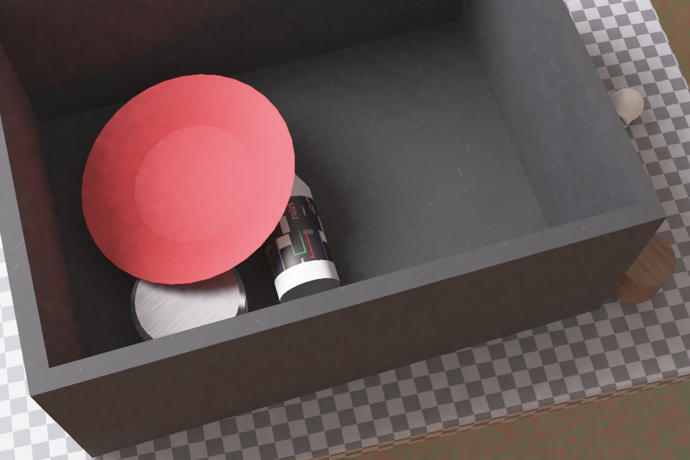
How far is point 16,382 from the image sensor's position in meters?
0.750

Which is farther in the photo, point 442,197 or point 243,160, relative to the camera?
point 442,197

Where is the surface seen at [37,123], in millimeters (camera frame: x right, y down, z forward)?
(-252, -87, 821)

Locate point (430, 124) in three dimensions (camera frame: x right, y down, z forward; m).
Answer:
(0.072, -0.089, 0.845)

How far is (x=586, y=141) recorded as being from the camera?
2.256 feet

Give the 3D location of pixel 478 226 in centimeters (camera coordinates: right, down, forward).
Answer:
(10.7, -0.3, 80.7)

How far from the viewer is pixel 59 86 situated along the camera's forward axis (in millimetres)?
802

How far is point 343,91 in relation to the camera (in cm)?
85.7

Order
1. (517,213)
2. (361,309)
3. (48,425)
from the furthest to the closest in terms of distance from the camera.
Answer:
(517,213) > (48,425) > (361,309)

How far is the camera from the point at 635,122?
33.62 inches

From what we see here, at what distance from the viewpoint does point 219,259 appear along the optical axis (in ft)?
2.406

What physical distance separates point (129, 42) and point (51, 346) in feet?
0.907

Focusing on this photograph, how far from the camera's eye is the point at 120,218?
2.517 feet

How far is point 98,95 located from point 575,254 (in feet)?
1.369

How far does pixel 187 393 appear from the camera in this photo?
65.8 centimetres

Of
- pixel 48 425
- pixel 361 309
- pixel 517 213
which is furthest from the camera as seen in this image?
pixel 517 213

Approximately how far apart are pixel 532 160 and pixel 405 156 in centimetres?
10.5

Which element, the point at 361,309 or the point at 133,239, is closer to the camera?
the point at 361,309

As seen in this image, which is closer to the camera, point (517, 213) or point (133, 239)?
point (133, 239)

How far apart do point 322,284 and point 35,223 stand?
211 millimetres

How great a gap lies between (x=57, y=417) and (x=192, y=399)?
0.092m

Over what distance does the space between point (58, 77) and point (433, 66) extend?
1.027ft

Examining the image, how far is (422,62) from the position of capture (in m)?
0.871
